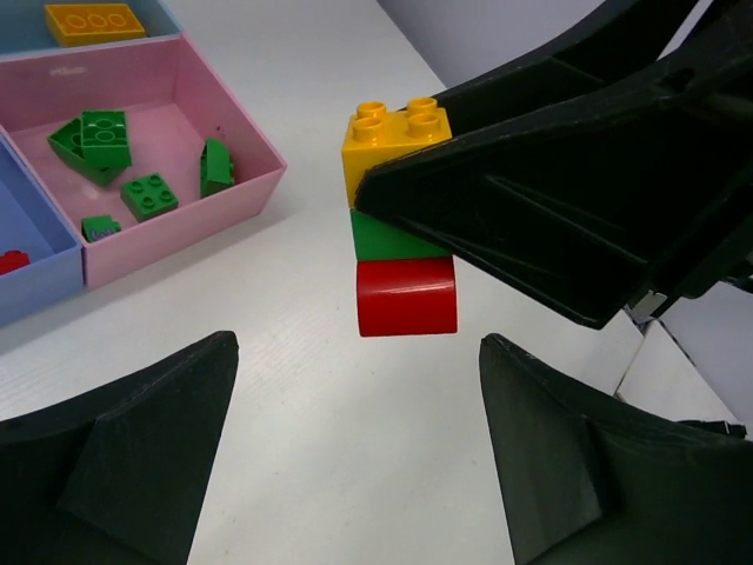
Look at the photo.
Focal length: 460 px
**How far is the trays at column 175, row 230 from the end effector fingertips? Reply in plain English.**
I'd put it at 25.0cm.

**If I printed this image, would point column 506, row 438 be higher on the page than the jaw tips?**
No.

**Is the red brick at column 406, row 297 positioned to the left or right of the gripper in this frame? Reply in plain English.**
Right!

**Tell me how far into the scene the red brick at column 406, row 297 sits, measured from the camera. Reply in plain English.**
Around 14.0cm.

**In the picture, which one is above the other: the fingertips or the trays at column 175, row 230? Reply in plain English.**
In the picture, the trays at column 175, row 230 is above the fingertips.

